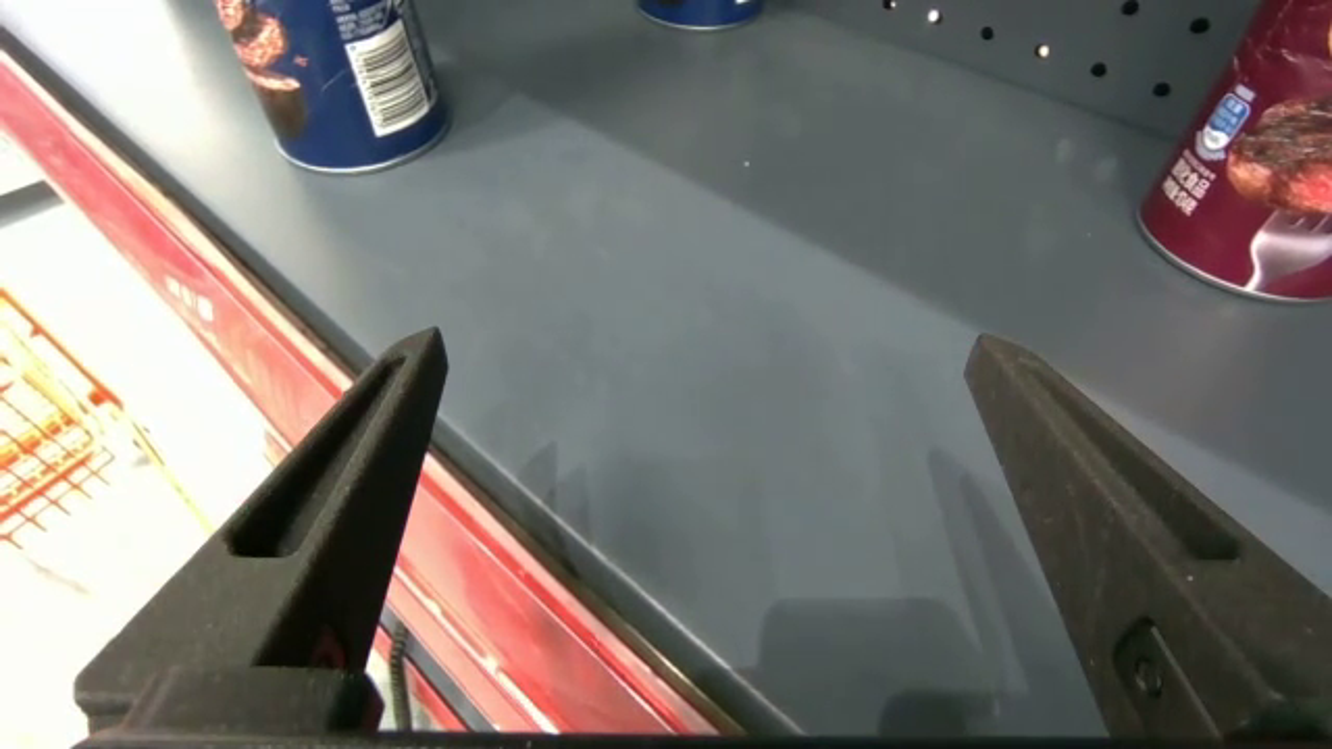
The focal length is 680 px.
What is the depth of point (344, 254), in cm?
25.1
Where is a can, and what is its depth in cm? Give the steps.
Position in the image: (336, 55)
Edges: (258, 98), (422, 43)
Span in pixels = sqrt((422 - 258)**2 + (98 - 43)**2) = 173 px
True span ~ 6.7 cm
Distance = focal length * true span / span in pixels = 680 * 6.7 / 173 = 26.3 cm
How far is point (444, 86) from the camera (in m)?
0.337
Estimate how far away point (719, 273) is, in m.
0.246
